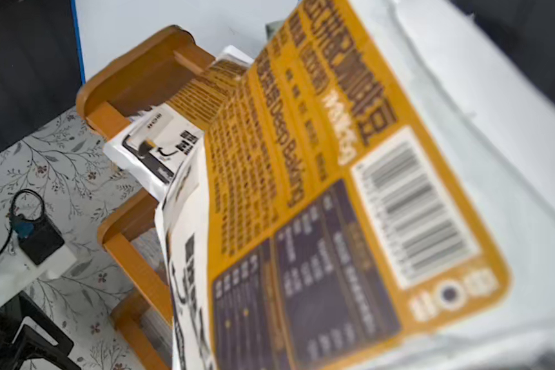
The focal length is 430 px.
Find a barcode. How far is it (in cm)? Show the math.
Position in the image: (428, 242)
Edge pixels: (379, 146), (441, 271)
Span in pixels = √((441 - 379)² + (271 - 146)²) = 140 px
Actual span ≈ 2.3 cm
Distance from the camera = focal length × actual span / span in pixels = 430 × 2.3 / 140 = 7.1 cm
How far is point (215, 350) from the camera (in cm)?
9.3
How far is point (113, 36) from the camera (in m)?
0.546
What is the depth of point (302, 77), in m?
0.101
